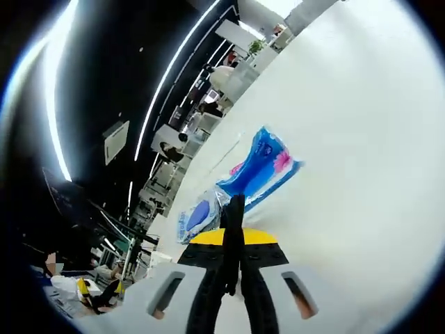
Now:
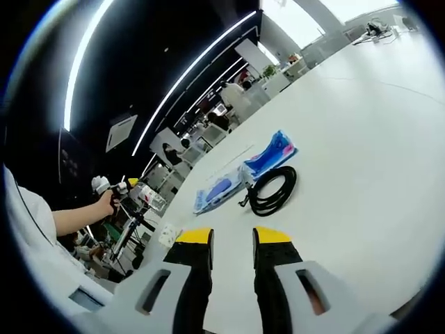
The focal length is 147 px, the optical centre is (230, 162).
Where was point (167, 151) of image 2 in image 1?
[165, 150]
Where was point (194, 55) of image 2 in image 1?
[173, 47]
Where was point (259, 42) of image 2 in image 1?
[240, 21]
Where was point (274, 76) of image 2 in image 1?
[262, 51]
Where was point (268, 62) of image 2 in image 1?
[252, 38]
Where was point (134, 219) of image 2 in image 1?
[133, 240]
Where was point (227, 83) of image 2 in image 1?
[215, 67]
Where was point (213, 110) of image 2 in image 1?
[205, 98]
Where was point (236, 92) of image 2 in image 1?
[225, 74]
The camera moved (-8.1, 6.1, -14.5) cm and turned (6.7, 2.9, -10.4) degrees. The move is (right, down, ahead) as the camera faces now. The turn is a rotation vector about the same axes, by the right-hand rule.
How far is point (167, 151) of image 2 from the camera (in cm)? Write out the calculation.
In image 1: (165, 150)
Lens distortion: too large to triangulate
Depth by eye: about 364.2 cm
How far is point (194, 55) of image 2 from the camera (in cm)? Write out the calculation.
In image 1: (173, 47)
Lens distortion: too large to triangulate
Depth by eye: about 305.8 cm
